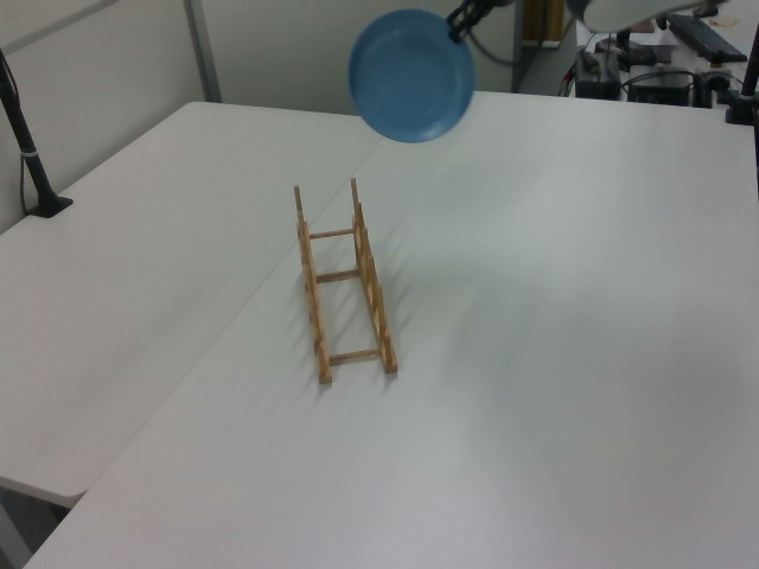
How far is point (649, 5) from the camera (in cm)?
81.3
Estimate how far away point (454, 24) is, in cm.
100.2
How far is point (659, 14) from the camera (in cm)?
83.5
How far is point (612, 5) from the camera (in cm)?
81.1
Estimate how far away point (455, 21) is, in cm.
100.1
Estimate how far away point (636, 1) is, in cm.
80.7
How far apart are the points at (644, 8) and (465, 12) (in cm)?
26.3
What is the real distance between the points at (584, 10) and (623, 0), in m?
0.04
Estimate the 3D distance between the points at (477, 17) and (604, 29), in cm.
23.1
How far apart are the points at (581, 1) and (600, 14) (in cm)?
2.6
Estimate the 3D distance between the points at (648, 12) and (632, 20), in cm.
1.8
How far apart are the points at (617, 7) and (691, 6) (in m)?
0.09
